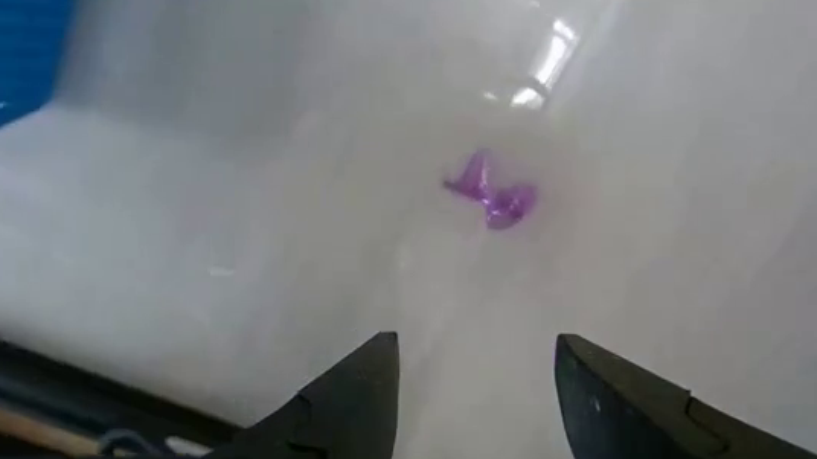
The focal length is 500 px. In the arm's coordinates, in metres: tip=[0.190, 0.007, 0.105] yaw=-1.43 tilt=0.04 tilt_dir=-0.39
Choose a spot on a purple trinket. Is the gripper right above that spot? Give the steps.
Purple trinket: pixel (491, 191)
Where the gripper would land: (453, 234)
Gap right in the image ≈ 0.017 m
Gap up in the image ≈ 0.019 m
Image right, in the arm's axes = (cos(yaw), sin(yaw)) = (cos(-1.43), sin(-1.43)) = (0.140, -0.990)
Image up, in the arm's axes = (-sin(yaw), cos(yaw)) = (0.990, 0.140)
Move = gap right × image right + gap up × image up = 0.017 × (0.140, -0.990) + 0.019 × (0.990, 0.140) = (0.021, -0.014) m
Target = tip + move = (0.190, 0.007) + (0.021, -0.014) = (0.211, -0.007) m
Distance to move = √(0.021² + (-0.014)²) = 0.025 m
Lined up (within 0.02 m)? 0.025 ≥ 0.02, so no
